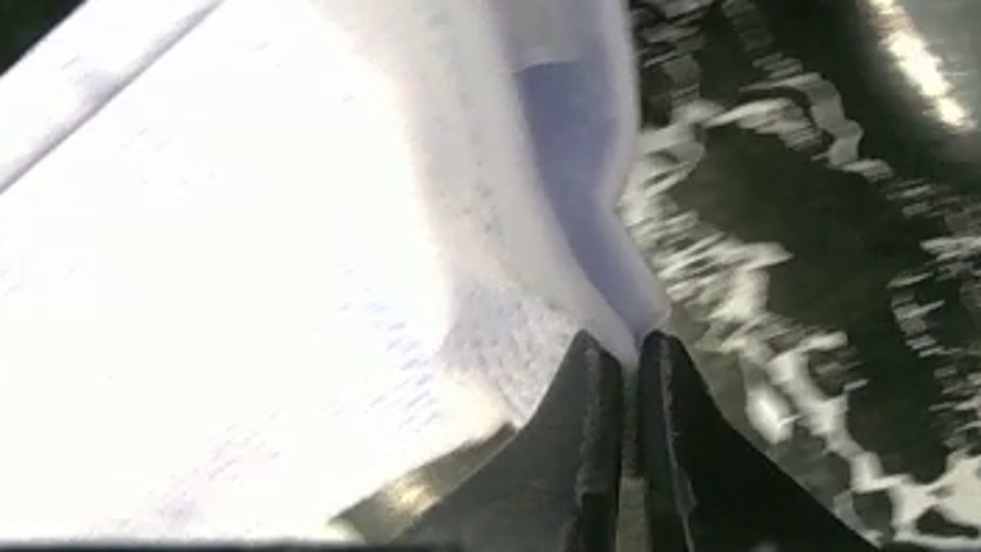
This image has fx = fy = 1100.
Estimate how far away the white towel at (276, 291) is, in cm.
24.4
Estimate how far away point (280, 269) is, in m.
0.248
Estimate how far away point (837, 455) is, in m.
0.263
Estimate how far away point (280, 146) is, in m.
0.236
